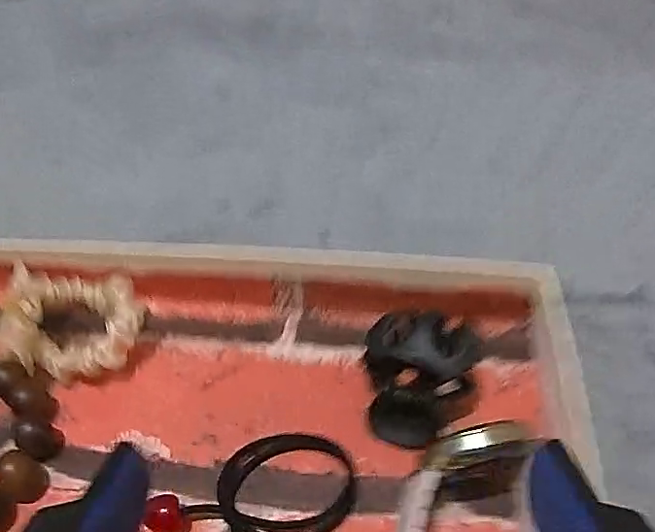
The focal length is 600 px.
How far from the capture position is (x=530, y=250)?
0.326m

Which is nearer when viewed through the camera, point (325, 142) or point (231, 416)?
point (231, 416)

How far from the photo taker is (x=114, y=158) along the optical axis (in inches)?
16.52

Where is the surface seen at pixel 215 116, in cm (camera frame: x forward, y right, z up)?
(45.8, -8.8, 11.8)

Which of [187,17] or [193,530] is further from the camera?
[187,17]

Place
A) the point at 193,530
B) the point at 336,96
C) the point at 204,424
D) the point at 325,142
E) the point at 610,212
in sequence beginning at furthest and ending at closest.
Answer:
the point at 336,96
the point at 325,142
the point at 610,212
the point at 204,424
the point at 193,530

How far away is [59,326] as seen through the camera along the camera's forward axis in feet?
0.890

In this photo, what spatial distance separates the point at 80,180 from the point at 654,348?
14.88 inches

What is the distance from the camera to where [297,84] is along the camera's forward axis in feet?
1.623

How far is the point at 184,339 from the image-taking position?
0.921 ft

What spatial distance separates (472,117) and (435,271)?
0.720 feet

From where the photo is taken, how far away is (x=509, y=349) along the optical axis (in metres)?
0.269

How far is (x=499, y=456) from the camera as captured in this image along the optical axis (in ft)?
0.626

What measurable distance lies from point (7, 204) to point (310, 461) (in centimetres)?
29.6

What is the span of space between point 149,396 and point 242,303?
66 mm

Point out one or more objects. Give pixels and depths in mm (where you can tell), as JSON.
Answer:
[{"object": "shallow wooden tray", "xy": [567, 358], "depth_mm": 227}, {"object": "cream braided hair tie", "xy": [76, 324]}, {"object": "grey plush blanket", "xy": [430, 86], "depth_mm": 487}]

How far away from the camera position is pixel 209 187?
1.250 ft

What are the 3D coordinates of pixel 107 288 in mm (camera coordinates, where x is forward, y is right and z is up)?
(275, -105, -10)
